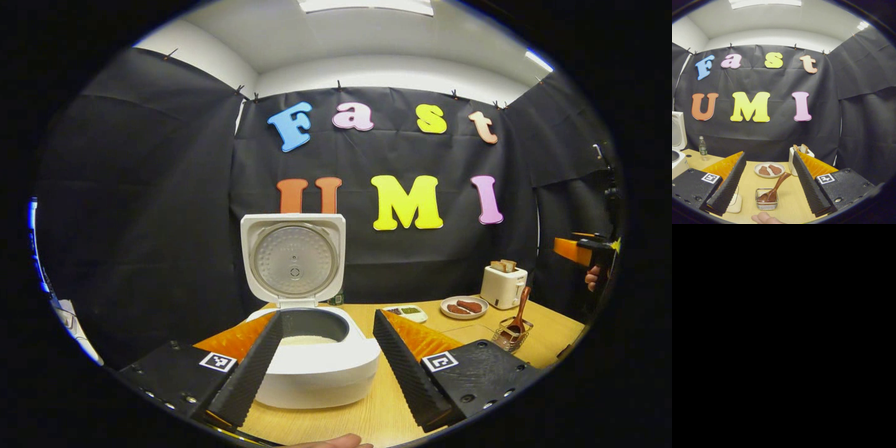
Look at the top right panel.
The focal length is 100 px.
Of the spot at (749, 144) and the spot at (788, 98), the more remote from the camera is the spot at (788, 98).
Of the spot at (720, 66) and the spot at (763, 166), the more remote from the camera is the spot at (720, 66).
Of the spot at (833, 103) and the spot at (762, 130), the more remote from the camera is the spot at (833, 103).
